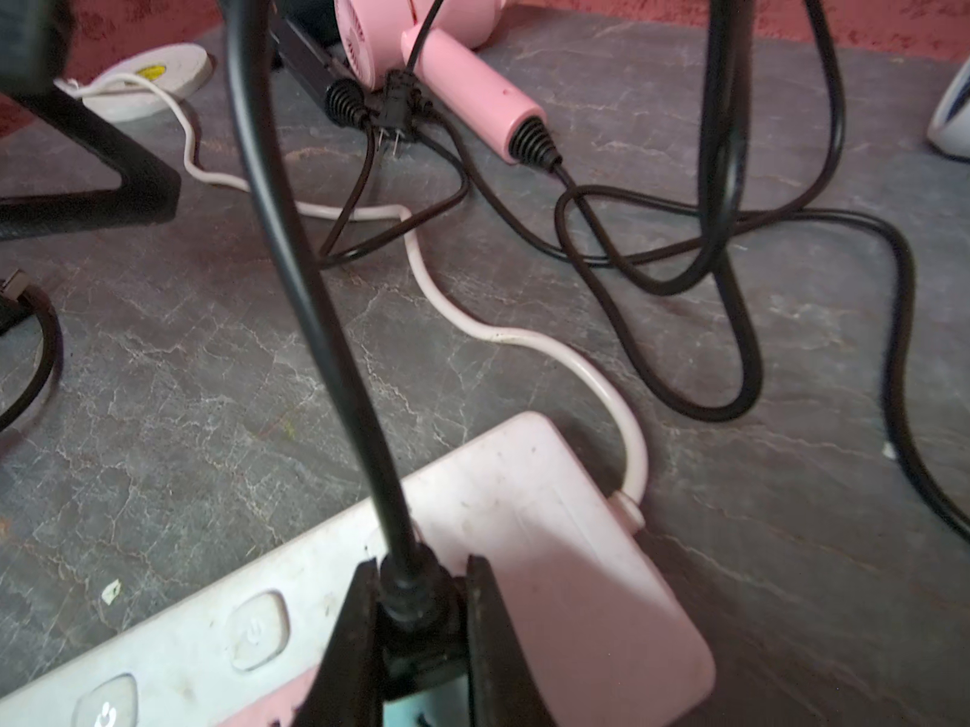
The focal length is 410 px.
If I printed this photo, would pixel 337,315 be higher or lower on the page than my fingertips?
higher

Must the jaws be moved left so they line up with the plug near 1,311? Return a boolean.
true

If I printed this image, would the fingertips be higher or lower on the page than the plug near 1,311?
lower

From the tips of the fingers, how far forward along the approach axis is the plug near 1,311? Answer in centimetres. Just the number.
15.4

